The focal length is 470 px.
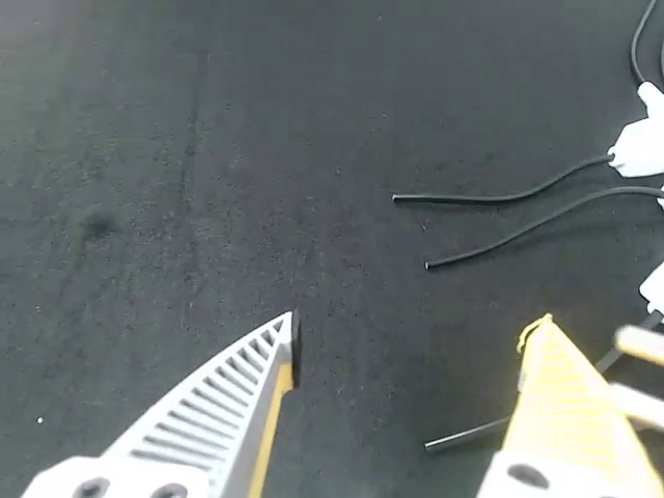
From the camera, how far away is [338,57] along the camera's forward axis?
1.166 feet

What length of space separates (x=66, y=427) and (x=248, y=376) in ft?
0.520

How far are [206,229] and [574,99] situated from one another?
0.266m

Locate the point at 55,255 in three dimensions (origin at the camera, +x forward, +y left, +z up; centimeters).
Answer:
(26.5, 14.8, -0.7)

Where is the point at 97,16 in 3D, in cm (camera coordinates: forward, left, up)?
(38.4, 18.2, 18.4)

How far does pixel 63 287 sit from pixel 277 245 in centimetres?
11.6

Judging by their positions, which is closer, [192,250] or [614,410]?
[614,410]

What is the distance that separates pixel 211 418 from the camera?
3.55 inches

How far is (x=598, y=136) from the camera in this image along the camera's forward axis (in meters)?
0.311

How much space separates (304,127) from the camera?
1.040 feet

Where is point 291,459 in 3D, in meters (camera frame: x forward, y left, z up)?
(0.208, 0.013, -0.095)

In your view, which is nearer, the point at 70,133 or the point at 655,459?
the point at 655,459

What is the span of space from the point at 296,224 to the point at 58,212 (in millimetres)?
141

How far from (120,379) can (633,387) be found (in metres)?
0.244

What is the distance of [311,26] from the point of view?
0.376m

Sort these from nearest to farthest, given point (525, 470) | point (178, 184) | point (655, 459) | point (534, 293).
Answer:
point (525, 470) → point (655, 459) → point (534, 293) → point (178, 184)

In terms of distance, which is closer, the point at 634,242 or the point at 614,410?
the point at 614,410

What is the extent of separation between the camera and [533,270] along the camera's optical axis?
258 mm

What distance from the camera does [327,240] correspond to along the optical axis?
269 mm

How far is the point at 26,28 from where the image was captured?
376 millimetres

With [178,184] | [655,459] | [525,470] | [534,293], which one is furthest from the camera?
[178,184]

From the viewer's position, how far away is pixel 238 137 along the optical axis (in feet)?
1.025

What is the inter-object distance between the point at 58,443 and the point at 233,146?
0.624 feet
